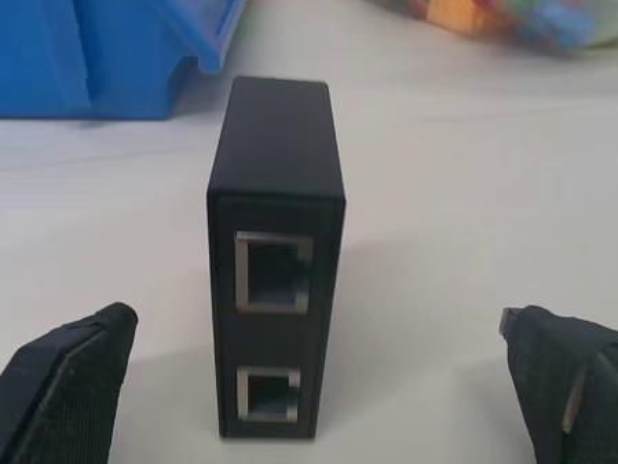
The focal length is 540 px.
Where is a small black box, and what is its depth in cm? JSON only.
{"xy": [277, 197], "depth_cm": 7.6}
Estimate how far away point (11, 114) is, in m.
0.227
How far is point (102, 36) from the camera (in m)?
0.201
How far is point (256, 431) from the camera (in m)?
0.105
